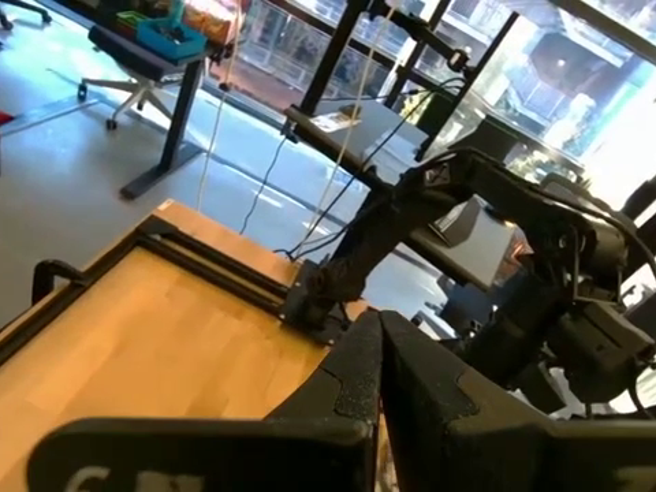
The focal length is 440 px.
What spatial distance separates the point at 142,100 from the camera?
2919 mm

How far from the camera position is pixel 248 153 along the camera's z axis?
3.192 meters

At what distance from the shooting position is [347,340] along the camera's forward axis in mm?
86

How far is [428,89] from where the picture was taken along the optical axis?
3.237m

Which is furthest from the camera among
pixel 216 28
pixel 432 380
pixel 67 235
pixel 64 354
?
pixel 216 28

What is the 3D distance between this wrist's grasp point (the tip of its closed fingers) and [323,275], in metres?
0.725

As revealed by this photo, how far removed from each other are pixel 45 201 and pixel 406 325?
2.349m

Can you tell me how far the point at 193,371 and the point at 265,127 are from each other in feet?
10.420

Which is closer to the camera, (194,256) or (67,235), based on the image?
(194,256)

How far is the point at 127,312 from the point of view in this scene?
736 mm

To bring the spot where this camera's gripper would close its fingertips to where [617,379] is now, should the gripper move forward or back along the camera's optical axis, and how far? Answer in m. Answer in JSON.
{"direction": "forward", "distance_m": 0.267}

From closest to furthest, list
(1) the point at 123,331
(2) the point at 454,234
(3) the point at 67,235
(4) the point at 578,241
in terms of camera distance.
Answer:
(4) the point at 578,241 < (1) the point at 123,331 < (2) the point at 454,234 < (3) the point at 67,235

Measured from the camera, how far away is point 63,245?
6.200 ft

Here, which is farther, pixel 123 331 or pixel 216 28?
pixel 216 28

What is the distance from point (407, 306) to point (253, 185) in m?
1.267

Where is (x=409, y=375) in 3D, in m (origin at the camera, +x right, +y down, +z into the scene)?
(0.014, 0.022, 0.075)

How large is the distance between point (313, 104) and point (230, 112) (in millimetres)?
2373

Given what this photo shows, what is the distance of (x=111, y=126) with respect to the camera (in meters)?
2.720

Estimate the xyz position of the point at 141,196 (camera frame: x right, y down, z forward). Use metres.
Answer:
(-0.989, -0.264, 2.358)

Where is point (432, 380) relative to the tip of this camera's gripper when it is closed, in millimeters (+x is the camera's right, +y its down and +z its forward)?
(5, 1, -40)

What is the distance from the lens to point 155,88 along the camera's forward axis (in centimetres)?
288.4

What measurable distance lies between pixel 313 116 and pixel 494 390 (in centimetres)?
138.1

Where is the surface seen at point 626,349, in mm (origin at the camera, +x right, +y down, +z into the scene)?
(258, 89, 374)

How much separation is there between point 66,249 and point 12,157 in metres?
0.666

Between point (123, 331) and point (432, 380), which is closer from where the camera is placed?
point (432, 380)

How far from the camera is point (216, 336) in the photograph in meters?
0.780

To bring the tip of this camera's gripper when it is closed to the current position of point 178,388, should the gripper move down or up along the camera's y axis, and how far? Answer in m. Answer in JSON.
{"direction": "down", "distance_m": 0.198}
